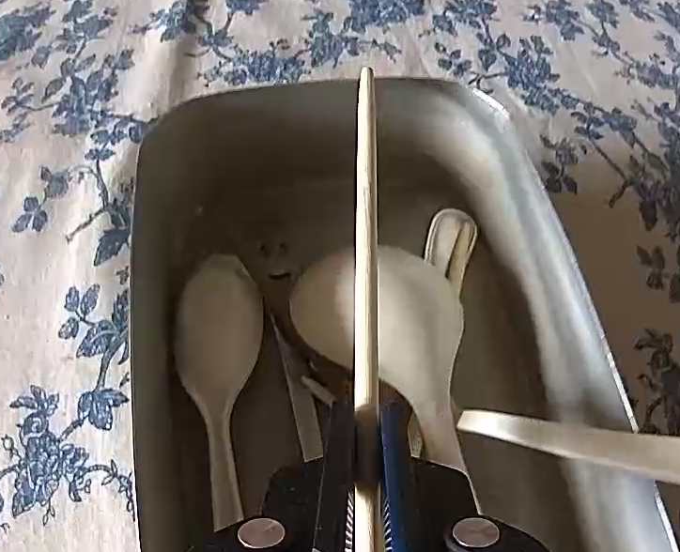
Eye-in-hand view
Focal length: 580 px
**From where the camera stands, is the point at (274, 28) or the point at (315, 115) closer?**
point at (315, 115)

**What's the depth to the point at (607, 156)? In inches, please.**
10.0

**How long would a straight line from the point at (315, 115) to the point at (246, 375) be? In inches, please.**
3.6

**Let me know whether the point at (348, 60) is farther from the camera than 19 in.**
no

